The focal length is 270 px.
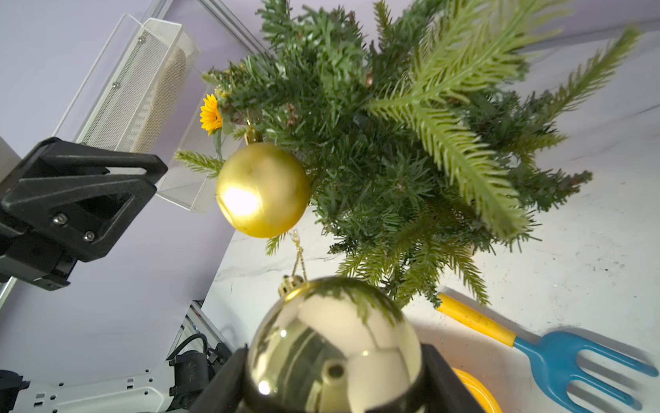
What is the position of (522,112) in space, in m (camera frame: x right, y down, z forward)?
(0.137, -0.062, 0.188)

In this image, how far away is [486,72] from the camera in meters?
0.113

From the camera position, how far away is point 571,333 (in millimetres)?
298

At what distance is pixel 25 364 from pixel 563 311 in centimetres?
102.0

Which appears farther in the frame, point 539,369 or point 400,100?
point 539,369

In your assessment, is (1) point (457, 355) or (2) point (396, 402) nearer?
(2) point (396, 402)

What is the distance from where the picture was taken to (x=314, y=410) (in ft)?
0.219

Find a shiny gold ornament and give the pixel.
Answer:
(336, 326)

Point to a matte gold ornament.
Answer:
[263, 189]

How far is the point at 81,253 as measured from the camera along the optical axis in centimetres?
20.7

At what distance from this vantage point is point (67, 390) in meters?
0.408

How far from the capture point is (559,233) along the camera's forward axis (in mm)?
345

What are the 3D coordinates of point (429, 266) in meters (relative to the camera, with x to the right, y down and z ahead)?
(0.076, 0.043, 0.201)

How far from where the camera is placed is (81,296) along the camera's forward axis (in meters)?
0.636

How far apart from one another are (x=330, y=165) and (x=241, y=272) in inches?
24.88

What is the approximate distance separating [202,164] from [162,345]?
2.735 ft

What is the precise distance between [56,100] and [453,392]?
2.637 feet

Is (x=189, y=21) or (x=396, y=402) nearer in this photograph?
(x=396, y=402)

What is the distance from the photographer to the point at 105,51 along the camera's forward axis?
586 mm
